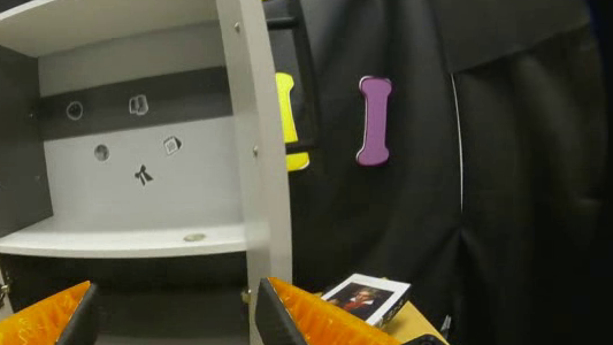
Operator: How far does the spot at (7,242) lie from the point of view of this shot? I need it in cm. No need to be exact.
Robot: About 42 cm
Operator: Need depth of the spot at (231,167) from the camera. I need it in cm. No need to be exact.
Robot: About 70 cm
Operator: Depth of the spot at (150,183) from the viewer? I need it in cm. No need to be exact.
Robot: About 68 cm
Operator: Find the distance between the spot at (173,66) and the camera. I need it in cm. No need to be exact.
Robot: About 65 cm
Operator: Distance, the spot at (231,167) to the spot at (127,138)? I need it in cm. No need to be exact.
Robot: About 23 cm
Operator: The spot at (368,193) and the spot at (127,138): which of them is farther from the lens?
Robot: The spot at (368,193)
